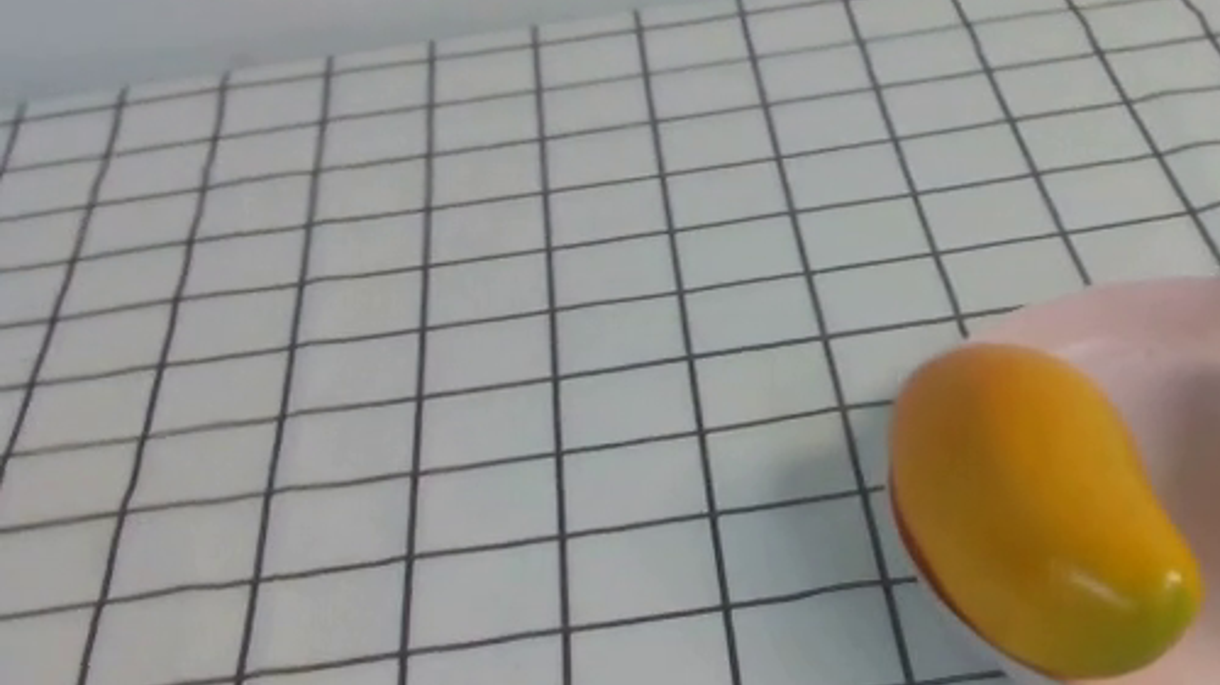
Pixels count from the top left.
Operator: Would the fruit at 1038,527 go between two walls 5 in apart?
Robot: yes
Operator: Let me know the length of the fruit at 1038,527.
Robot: around 10.1 cm
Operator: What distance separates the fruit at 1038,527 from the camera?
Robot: The fruit at 1038,527 sits about 37.1 cm away.
